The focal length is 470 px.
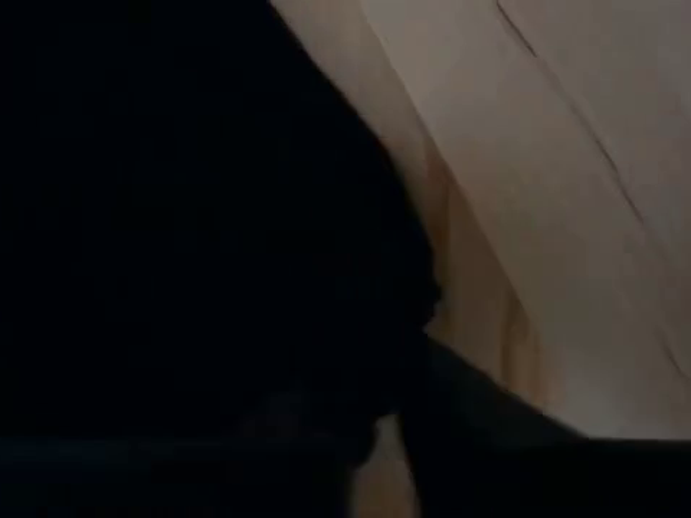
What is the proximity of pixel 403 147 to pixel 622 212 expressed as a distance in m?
0.049

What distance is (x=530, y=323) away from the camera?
0.349ft

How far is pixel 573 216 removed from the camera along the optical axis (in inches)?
4.00

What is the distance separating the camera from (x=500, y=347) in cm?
10.8

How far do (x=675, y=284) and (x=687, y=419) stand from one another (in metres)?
0.030

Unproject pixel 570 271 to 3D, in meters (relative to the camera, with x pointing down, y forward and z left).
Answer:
(0.003, 0.103, -0.050)

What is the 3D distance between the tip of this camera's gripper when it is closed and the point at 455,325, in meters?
0.018

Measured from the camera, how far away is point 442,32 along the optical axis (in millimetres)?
104

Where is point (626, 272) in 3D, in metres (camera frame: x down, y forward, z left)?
(0.003, 0.100, -0.060)

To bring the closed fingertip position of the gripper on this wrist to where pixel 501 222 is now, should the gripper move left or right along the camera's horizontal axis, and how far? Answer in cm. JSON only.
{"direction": "right", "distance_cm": 2.7}

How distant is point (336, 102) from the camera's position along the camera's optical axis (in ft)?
0.360

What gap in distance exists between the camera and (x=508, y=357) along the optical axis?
4.26 inches

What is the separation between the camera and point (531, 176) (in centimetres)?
10.3

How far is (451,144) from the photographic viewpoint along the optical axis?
10.6cm

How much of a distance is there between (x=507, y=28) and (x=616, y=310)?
6.5cm

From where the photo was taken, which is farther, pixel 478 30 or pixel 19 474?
pixel 478 30

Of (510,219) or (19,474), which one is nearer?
(19,474)

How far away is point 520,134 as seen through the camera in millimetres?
102

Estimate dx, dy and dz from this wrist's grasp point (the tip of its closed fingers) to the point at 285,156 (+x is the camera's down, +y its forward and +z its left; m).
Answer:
(-0.045, 0.003, 0.023)

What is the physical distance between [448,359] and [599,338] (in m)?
0.043

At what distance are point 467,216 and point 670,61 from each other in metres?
0.049

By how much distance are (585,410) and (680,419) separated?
19 mm

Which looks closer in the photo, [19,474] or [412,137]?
[19,474]

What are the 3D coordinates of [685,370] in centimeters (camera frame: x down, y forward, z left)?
(2.4, 9.9, -7.3)
